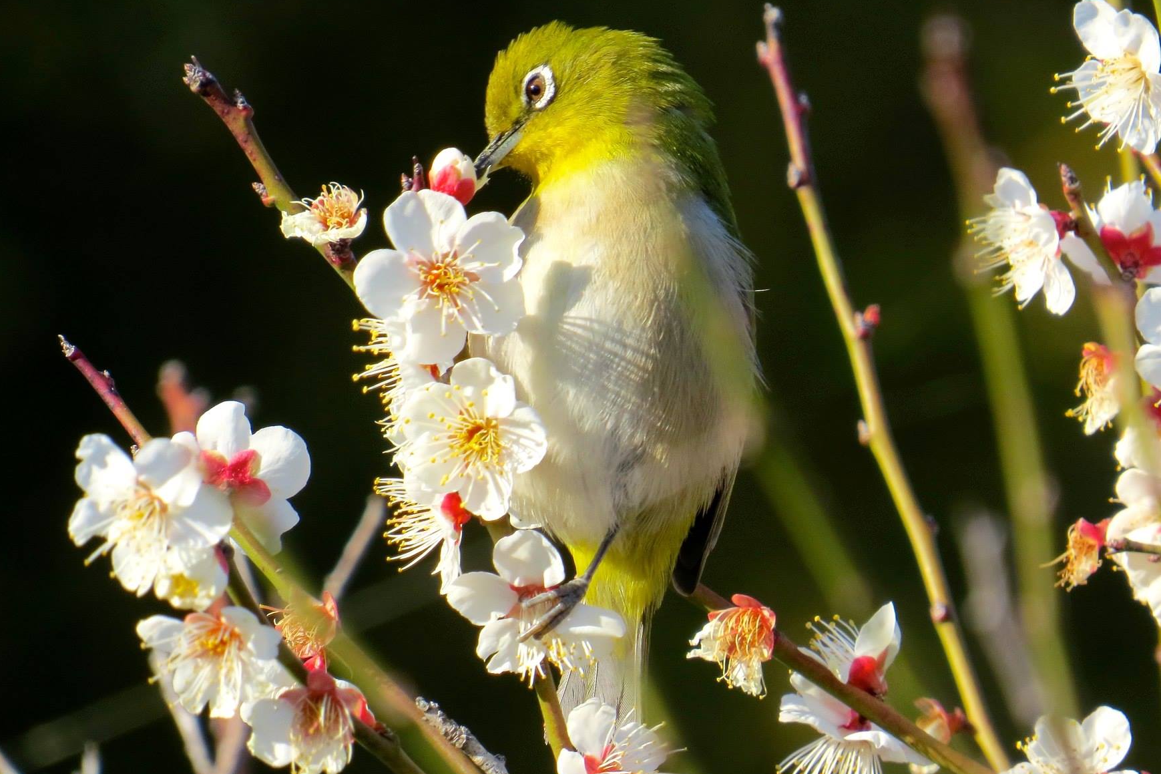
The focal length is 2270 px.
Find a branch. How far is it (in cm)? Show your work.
Position in the image: (872, 387)
Opposite edges: (769, 4), (999, 764)
Size in pixels = sqrt((999 - 769)^2 + (764 - 4)^2) = 794 px
Actual size: about 9.5 cm
Distance = focal length * actual size / size in pixels = 2270 * 9.5 / 794 = 27.2 cm
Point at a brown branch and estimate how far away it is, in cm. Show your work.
Position in the image: (258, 153)
Opposite edges: (191, 60), (350, 287)
Size in pixels = sqrt((350 - 191)^2 + (287 - 60)^2) = 277 px
Actual size: about 3.5 cm
Distance = focal length * actual size / size in pixels = 2270 * 3.5 / 277 = 28.7 cm
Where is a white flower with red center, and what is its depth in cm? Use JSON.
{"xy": [840, 724], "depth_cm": 29.6}
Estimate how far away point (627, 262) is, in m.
0.391
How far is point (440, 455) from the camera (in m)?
0.295
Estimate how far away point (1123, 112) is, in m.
0.280
